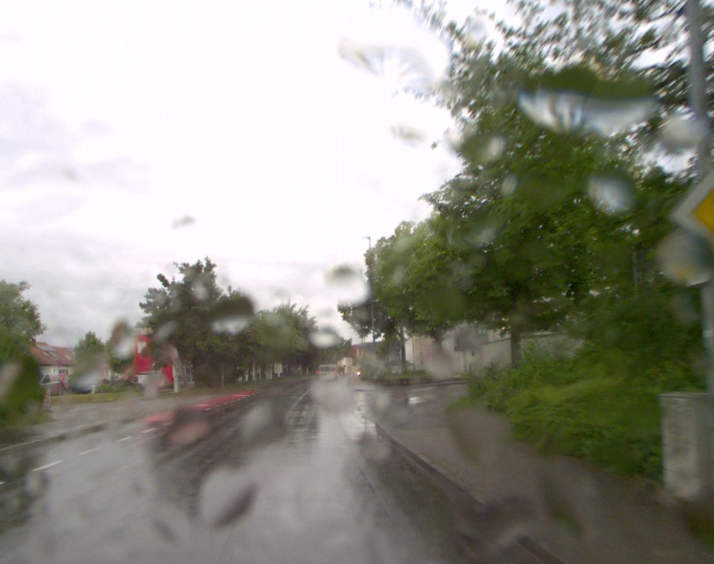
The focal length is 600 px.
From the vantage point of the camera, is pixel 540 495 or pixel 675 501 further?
pixel 540 495

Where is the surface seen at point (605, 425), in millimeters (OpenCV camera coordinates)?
(3072, 1797, 7771)

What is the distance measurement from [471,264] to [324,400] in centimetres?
4157

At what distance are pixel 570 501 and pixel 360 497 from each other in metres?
2.29

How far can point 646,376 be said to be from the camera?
791 centimetres

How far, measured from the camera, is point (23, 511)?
48.9 ft

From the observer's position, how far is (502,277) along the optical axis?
1626 centimetres

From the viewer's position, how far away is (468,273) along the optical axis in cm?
1566

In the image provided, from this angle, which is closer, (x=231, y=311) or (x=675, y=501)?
(x=675, y=501)

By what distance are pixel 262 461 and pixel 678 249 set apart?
13.1 m

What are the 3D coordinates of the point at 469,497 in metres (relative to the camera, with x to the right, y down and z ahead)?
(1.24, 2.39, 6.65)

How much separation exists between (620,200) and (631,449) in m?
2.89

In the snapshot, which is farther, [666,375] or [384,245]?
[384,245]

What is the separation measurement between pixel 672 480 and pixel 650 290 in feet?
8.65

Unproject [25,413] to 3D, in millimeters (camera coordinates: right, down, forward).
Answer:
(-9965, 3835, 16675)

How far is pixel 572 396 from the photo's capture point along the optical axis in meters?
10.1

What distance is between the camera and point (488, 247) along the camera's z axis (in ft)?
57.9

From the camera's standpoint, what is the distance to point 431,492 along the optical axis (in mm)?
7209

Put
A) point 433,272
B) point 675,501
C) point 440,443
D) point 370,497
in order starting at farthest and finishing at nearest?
point 433,272 → point 440,443 → point 370,497 → point 675,501

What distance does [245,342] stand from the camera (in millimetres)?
45115

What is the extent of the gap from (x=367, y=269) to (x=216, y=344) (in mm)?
13280

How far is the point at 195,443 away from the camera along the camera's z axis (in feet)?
128

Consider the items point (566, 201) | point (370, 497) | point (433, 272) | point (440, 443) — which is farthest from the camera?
point (433, 272)
